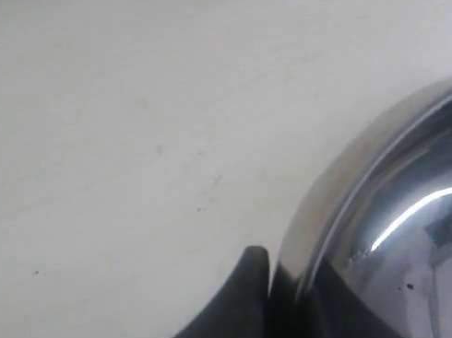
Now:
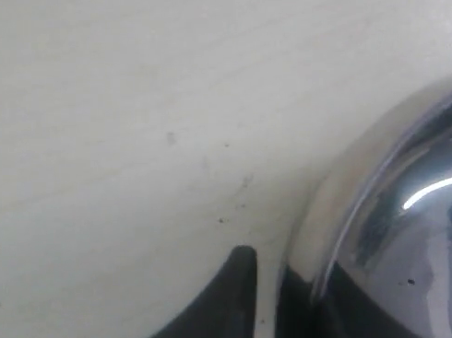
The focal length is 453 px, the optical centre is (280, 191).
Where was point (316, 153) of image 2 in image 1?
[269, 159]
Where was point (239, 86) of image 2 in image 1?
[207, 111]
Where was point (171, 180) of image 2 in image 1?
[159, 182]
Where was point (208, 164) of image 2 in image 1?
[186, 169]
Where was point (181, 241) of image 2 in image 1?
[168, 227]
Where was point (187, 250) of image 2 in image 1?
[173, 233]
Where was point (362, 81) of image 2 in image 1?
[302, 104]
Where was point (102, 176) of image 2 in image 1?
[109, 180]
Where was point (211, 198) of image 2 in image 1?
[190, 194]
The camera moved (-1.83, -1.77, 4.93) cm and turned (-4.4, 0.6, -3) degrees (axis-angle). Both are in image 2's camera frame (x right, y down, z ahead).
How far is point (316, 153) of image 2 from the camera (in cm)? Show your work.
Same point in image 1: (269, 159)
Lens distortion: small
With the camera's turn undone = (269, 159) rotated by (4.4, -0.6, 3) degrees = (267, 123)
Disparity in x = 267 - 316 = -49 px
Pixels from centre = 267 - 280 = -13 px
Depth = (focal length · move right - pixels from centre · move ahead) / disparity = (453 · (-1.83) - (-13) · 4.93) / (-49) = (-828.99 - (-64.09)) / (-49) = -764.9 / (-49) = 15.6 cm
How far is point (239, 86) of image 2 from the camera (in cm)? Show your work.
Same point in image 1: (207, 111)
Lens distortion: small
With the camera's turn undone = (207, 111) rotated by (4.4, -0.6, 3) degrees = (206, 70)
Disparity in x = 206 - 239 = -33 px
Pixels from centre = 206 - 280 = -74 px
Depth = (focal length · move right - pixels from centre · move ahead) / disparity = (453 · (-1.83) - (-74) · 4.93) / (-33) = (-828.99 - (-364.82)) / (-33) = -464.17 / (-33) = 14.1 cm
